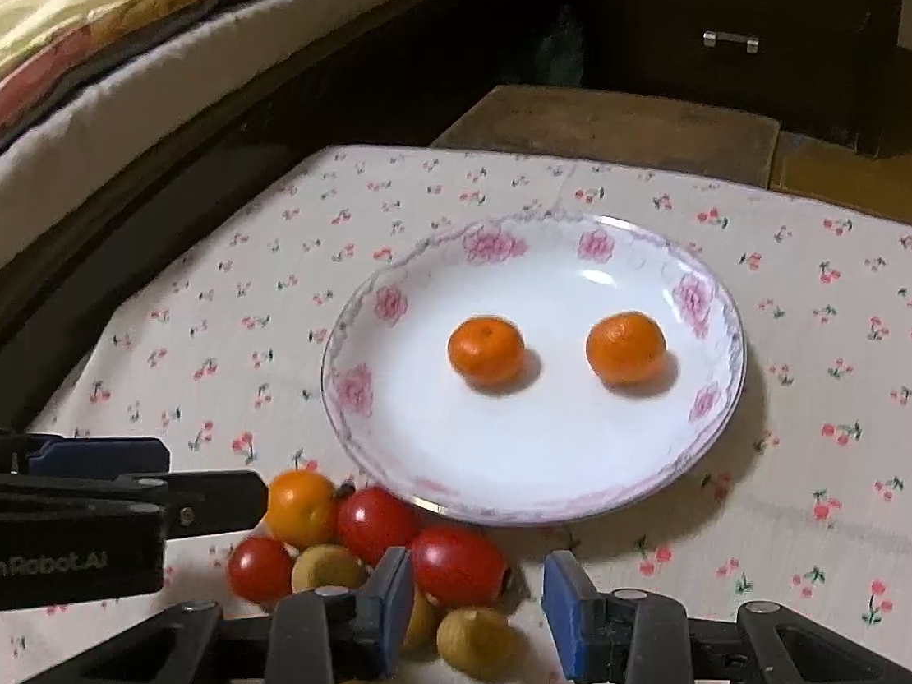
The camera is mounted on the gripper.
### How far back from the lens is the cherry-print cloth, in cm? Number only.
21.9

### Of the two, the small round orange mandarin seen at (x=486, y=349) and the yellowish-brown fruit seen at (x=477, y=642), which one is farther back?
small round orange mandarin

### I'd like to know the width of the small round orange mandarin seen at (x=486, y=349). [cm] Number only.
3.4

